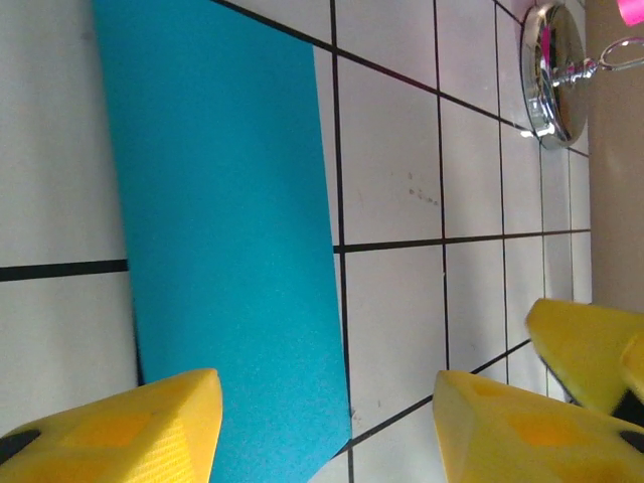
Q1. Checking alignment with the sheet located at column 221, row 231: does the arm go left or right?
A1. Left.

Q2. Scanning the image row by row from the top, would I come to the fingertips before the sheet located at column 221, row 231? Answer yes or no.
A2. No.

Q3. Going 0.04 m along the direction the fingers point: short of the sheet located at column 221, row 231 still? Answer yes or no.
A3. Yes.

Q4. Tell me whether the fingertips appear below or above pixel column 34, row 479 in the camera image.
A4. Above.

